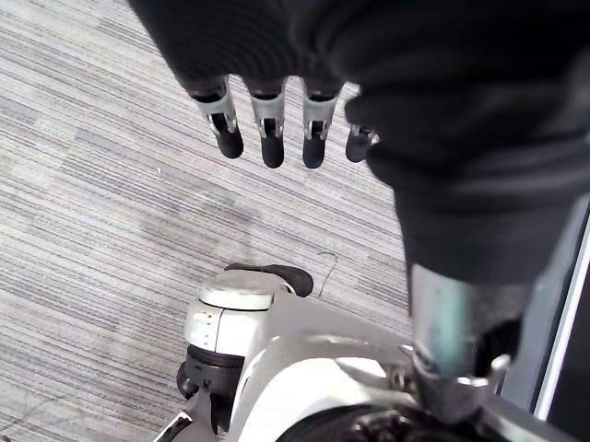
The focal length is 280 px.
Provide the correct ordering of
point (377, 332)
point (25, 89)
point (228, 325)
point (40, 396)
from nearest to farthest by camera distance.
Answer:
point (377, 332) → point (228, 325) → point (40, 396) → point (25, 89)

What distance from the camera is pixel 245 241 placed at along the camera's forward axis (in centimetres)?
57.8

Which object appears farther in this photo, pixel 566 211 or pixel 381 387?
pixel 381 387

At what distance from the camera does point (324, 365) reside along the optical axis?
11.0 centimetres

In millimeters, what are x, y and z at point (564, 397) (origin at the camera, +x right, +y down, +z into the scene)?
(453, 289, 474)

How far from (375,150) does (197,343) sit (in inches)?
10.78

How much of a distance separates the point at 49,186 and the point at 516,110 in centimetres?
72.6

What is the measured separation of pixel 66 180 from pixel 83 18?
0.35 m

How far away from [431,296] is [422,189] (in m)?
0.04

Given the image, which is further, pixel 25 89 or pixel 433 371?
pixel 25 89

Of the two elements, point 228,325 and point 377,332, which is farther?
point 228,325

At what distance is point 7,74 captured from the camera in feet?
1.79

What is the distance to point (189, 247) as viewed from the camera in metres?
0.56

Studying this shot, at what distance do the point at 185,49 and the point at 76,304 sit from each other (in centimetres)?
63.2

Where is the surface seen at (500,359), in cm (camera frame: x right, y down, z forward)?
(5.7, 3.7, 8.0)

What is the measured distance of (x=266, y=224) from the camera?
58.7cm

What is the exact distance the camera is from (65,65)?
0.56m

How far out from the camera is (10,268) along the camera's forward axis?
0.52 meters

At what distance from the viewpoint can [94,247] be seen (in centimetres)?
54.1

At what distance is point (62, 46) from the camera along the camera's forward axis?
56.4cm

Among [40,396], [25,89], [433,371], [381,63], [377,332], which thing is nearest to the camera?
[381,63]

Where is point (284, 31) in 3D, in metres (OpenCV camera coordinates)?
(-0.004, -0.045, 0.063)

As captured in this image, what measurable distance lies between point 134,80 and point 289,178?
0.38 m
